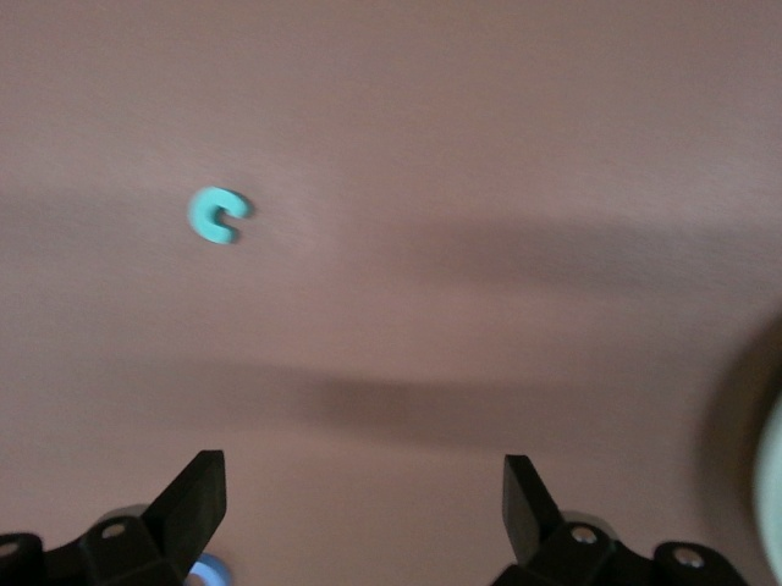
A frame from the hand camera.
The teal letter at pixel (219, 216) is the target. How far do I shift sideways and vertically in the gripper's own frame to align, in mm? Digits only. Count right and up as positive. (-73, 95)
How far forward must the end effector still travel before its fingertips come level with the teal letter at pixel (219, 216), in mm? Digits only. 68
